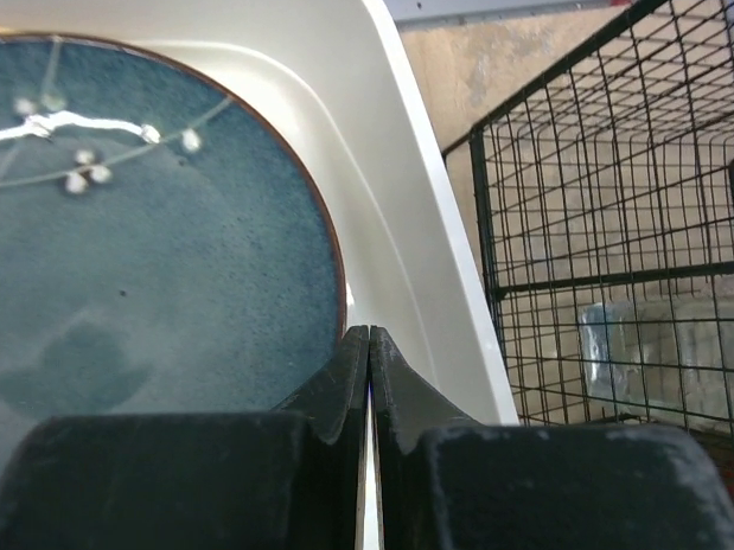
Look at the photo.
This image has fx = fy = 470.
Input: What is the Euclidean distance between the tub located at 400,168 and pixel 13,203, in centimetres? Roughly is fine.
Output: They're about 16 cm apart.
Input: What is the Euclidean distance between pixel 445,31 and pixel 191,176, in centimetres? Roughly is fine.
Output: They're about 19 cm apart.
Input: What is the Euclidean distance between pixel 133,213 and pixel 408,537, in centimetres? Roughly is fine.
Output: They're about 19 cm apart.
